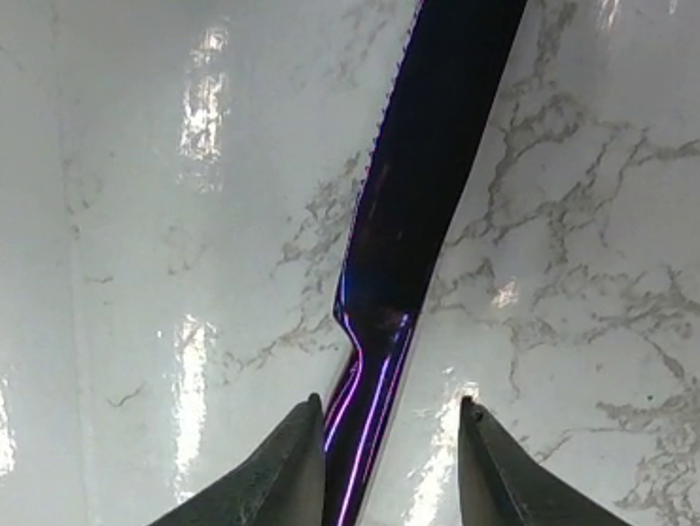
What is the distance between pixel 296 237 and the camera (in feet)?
0.53

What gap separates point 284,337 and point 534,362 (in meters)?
0.06

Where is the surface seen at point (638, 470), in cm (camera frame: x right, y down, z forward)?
(7.3, 5.2, 17.9)

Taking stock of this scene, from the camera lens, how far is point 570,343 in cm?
16.3

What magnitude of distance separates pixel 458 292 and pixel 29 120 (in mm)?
96

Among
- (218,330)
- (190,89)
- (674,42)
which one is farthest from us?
(218,330)

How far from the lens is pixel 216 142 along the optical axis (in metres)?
0.15

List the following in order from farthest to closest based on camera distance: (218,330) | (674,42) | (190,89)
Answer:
(218,330), (190,89), (674,42)

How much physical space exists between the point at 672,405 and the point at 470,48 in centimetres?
9.6

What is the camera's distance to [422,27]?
5.26 inches

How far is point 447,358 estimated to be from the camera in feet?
0.56

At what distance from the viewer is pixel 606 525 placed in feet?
0.27

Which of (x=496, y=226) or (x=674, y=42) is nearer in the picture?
(x=674, y=42)

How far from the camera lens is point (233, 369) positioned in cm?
18.4

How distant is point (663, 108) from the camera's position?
5.28 inches

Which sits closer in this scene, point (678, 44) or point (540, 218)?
point (678, 44)

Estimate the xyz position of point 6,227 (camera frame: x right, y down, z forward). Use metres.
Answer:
(-0.077, -0.008, 0.173)

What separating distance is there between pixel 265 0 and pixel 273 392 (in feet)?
0.30

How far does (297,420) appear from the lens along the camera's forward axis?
0.433 ft

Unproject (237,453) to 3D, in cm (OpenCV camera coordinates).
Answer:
(-3.0, 5.1, 19.9)

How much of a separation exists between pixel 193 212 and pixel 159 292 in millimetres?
24

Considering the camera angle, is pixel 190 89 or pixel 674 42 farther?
pixel 190 89

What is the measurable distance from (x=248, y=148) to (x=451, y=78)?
4.3cm
